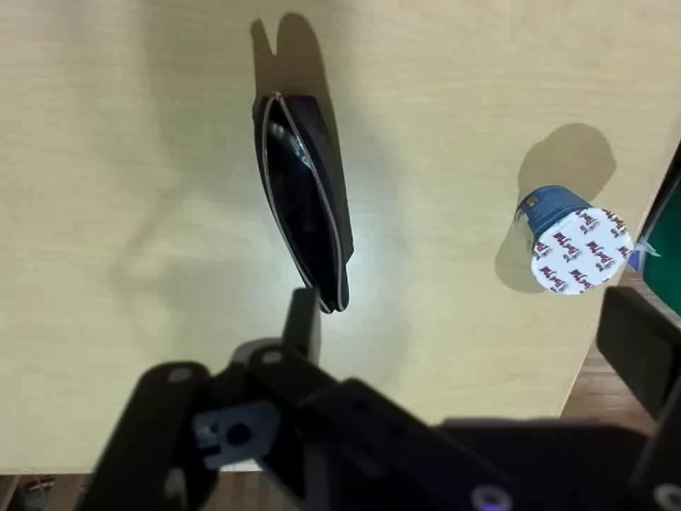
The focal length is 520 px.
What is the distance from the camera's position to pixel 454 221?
56.7 cm

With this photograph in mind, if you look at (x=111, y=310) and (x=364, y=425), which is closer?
(x=364, y=425)

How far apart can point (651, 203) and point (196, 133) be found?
0.500 metres

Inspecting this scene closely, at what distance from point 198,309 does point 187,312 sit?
0.045 ft

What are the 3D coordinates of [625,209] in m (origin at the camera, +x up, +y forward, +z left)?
(0.053, 0.577, -0.323)

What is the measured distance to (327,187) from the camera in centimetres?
42.7

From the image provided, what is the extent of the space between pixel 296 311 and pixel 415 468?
69mm

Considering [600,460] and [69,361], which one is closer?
[600,460]

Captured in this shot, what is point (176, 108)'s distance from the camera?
49.2 cm

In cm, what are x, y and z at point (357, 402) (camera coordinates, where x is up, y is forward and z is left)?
(-2.6, 9.3, -0.3)

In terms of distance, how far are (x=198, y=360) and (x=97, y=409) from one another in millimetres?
152

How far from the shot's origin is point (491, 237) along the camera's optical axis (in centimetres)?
58.0

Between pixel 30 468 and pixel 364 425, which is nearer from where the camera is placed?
pixel 364 425

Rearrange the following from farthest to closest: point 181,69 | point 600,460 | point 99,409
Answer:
point 99,409 > point 181,69 > point 600,460

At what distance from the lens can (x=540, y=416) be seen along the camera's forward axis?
0.731 metres

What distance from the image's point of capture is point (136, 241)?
1.826 ft

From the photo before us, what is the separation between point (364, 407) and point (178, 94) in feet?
1.504

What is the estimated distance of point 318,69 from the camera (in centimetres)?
48.1

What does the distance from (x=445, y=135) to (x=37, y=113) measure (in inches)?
15.12

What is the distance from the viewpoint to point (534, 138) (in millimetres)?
527

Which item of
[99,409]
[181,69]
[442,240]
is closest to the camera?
[181,69]

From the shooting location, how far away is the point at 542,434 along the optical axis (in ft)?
0.304

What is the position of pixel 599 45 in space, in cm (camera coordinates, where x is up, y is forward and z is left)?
(20.0, 48.7, -24.7)
